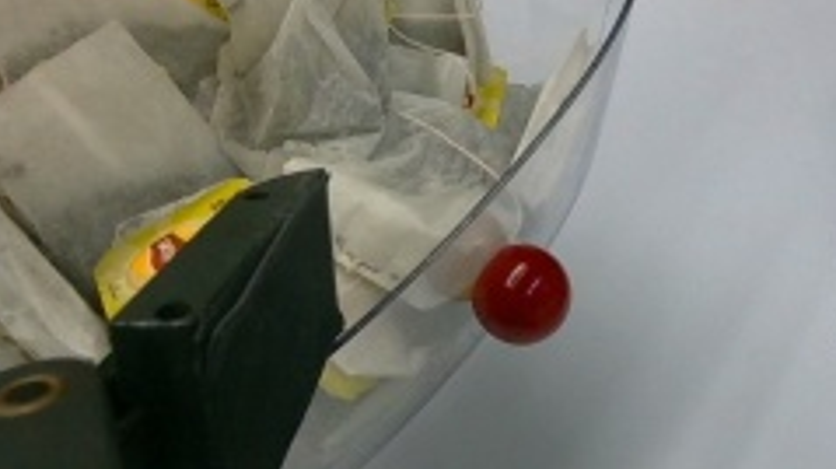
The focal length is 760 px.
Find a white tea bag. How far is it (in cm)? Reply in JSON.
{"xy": [92, 141], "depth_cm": 14.5}
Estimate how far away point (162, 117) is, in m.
0.15
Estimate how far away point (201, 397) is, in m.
0.07
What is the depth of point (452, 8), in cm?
16.9
